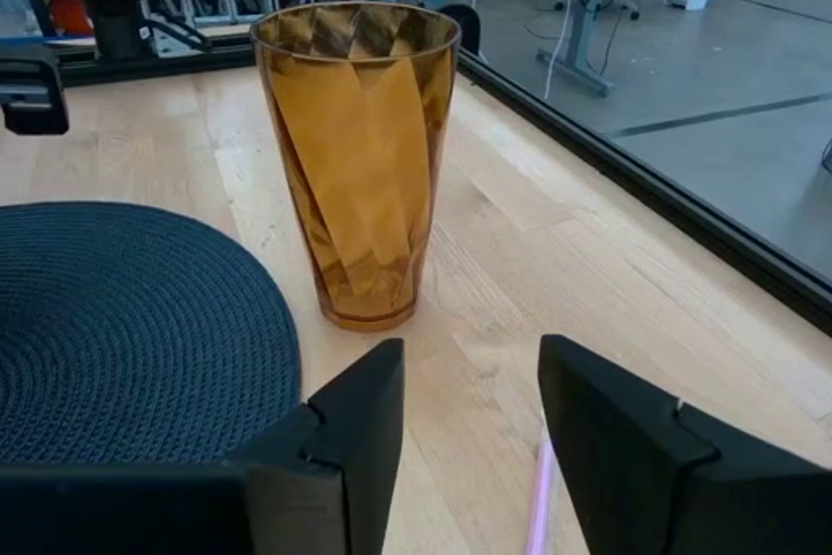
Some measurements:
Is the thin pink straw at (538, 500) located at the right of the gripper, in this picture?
yes
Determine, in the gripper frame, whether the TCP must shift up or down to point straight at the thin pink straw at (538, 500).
down
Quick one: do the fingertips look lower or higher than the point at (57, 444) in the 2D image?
higher
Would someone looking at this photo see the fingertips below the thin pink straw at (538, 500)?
no
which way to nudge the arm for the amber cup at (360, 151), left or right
left
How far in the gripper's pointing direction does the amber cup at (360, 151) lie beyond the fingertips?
0.13 m
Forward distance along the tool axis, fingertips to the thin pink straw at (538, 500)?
0.08 m
